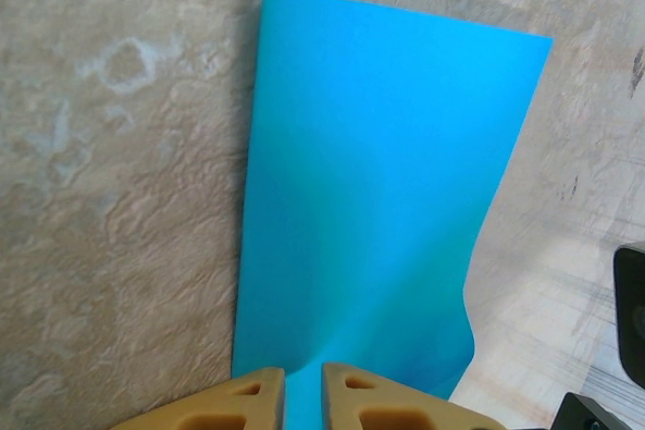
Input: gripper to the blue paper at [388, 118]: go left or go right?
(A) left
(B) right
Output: B
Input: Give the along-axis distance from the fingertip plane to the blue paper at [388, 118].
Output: 2.1 cm.
